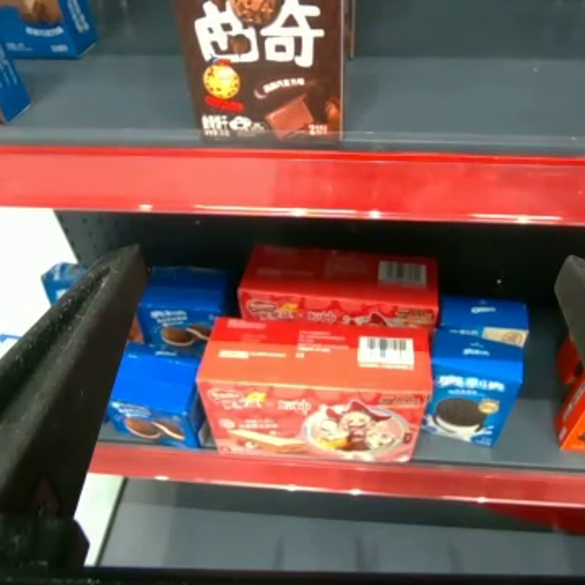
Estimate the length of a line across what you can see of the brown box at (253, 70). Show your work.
Real span ≈ 9.0 cm
Endpoints: (187, 70), (343, 70)
Span in pixels = 343 − 187 = 156 px
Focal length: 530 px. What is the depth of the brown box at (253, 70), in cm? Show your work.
Distance = focal length × real span / span in pixels = 530 × 9.0 / 156 = 30.6 cm
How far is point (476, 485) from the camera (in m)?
0.644
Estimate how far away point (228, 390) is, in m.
0.556
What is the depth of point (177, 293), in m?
0.698
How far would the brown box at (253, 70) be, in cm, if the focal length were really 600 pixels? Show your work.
Distance = focal length × real span / span in pixels = 600 × 9.0 / 156 = 34.6 cm
